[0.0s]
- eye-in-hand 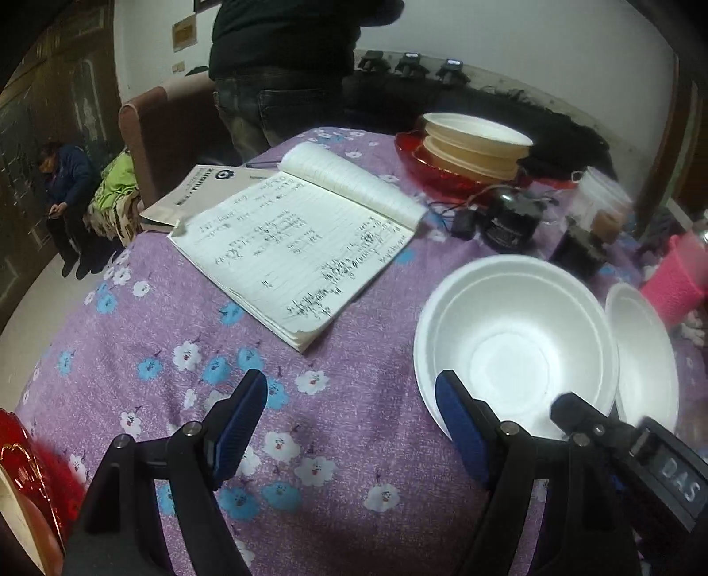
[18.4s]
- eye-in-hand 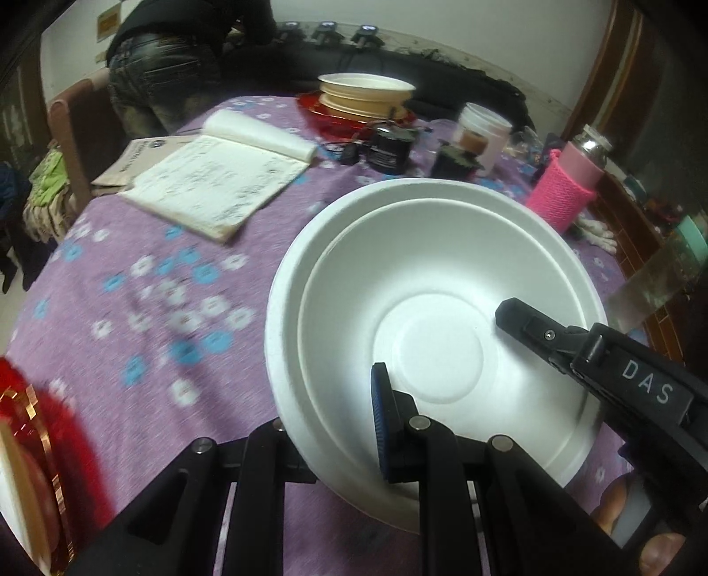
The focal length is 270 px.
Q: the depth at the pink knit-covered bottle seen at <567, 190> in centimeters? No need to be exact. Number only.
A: 25
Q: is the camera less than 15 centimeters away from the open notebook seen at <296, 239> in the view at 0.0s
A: nope
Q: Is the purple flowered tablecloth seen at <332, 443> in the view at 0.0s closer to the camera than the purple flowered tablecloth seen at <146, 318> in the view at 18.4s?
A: yep
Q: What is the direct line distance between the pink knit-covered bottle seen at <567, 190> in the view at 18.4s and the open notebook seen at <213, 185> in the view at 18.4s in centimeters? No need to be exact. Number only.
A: 44
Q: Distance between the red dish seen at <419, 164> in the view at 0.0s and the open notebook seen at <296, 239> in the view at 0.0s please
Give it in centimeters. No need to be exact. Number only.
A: 17
